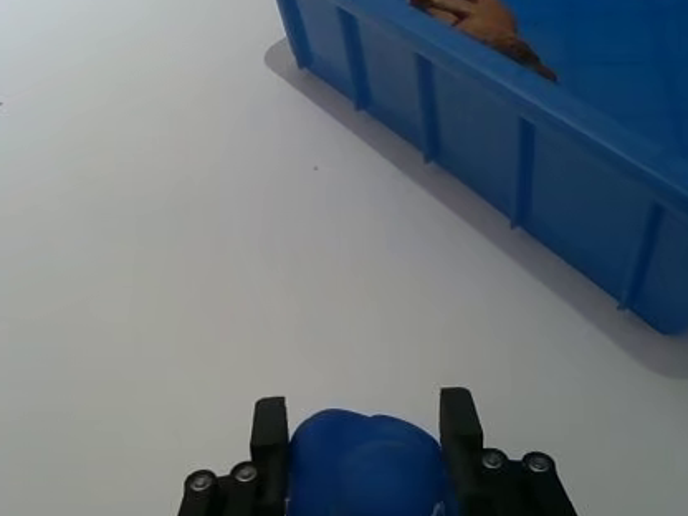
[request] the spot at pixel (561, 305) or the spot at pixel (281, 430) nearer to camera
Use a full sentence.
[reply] Between the spot at pixel (561, 305) and the spot at pixel (281, 430), the one more in the foreground is the spot at pixel (281, 430).
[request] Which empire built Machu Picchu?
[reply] The Inca Empire
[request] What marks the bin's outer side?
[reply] It has raised vertical ribs spaced along it.
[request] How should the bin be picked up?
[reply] Grip it by its rim and keep it level so the contents don't spill.
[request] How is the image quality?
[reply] The image is a bit soft and low in resolution, but the main shapes are clear.
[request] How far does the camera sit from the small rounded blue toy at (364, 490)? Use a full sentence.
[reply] In this image, the depth of the small rounded blue toy at (364, 490) is roughly 15.9 cm.
